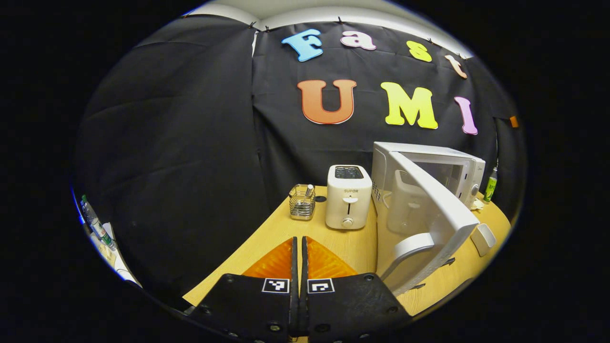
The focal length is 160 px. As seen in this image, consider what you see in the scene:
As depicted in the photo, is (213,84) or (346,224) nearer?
(346,224)

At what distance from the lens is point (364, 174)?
422 millimetres

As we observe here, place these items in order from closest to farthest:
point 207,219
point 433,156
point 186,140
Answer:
point 433,156 → point 186,140 → point 207,219

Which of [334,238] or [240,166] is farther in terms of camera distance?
[240,166]

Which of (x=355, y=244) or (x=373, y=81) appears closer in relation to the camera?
(x=355, y=244)

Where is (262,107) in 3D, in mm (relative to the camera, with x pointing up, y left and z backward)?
(394, 218, -709)

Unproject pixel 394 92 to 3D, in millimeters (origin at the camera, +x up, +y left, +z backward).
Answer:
(499, -489, -602)

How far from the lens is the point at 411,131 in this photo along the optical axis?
2.102 ft

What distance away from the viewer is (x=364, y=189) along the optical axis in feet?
1.12

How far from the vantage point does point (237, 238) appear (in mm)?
698

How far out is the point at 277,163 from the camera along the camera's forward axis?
30.97 inches

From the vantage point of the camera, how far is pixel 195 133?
0.49m

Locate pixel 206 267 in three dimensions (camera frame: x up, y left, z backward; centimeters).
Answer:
(-57.0, 52.4, -53.7)

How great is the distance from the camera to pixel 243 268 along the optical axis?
24.7 cm

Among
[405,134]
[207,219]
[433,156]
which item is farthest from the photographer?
[405,134]

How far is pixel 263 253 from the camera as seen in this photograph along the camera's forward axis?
0.30 meters

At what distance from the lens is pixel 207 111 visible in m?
0.51

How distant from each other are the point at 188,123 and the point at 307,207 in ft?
1.92

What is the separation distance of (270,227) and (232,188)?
14.50 inches

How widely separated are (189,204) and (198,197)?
56 millimetres

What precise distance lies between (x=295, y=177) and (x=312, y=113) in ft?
1.28

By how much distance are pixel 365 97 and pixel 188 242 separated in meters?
1.17

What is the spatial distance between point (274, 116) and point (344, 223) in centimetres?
64.4
